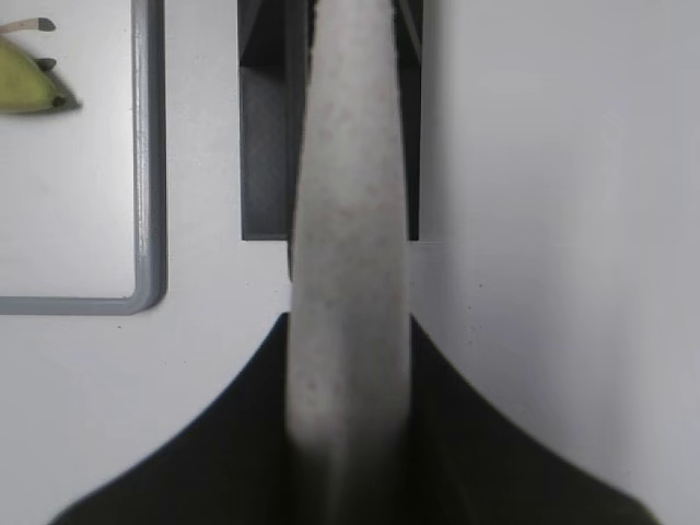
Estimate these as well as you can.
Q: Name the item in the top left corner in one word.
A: banana
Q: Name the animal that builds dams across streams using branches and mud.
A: a beaver
Q: Judging from the image, how far is the spot at pixel (539, 292) from the point at pixel (267, 131)? Answer in centimeters.
A: Roughly 14.1 centimetres
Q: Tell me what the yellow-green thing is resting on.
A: a white surface with a grey rim
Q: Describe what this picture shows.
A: A blurry pale grey bar, with dark parts beside it at the bottom, stretches up the middle over a white surface, with a black boxy object behind it and a yellow-green banana-like item on a grey-rimmed board at the left.
